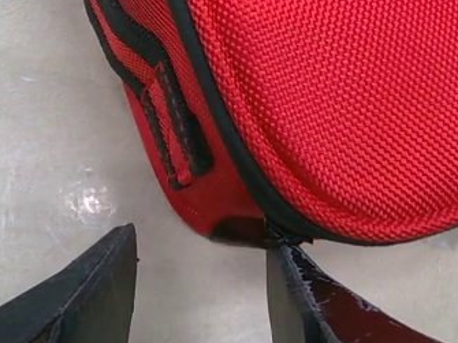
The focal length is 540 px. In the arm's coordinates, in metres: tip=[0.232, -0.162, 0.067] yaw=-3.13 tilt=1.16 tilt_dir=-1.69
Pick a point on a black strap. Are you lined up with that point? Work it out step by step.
Black strap: pixel (179, 129)
Where the gripper would land if it went straight down: (163, 260)
Gap right in the picture ≈ -0.010 m (measured in the arm's xy plane; from this camera angle, the point appears right of the landing spot)
Gap up in the picture ≈ 0.026 m
Picture right, in the arm's axes = (cos(yaw), sin(yaw)) = (cos(-3.13), sin(-3.13)) = (-1.000, -0.012)
Picture up, in the arm's axes = (-sin(yaw), cos(yaw)) = (0.012, -1.000)
Move = gap right × picture right + gap up × picture up = -0.010 × (-1.000, -0.012) + 0.026 × (0.012, -1.000) = (0.010, -0.026) m
New position = tip + move = (0.232, -0.162) + (0.010, -0.026) = (0.242, -0.188) m
Length of the move = √(0.010² + (-0.026)²) = 0.028 m
Lined up (within 0.02 m)? 0.028 ≥ 0.02, so no
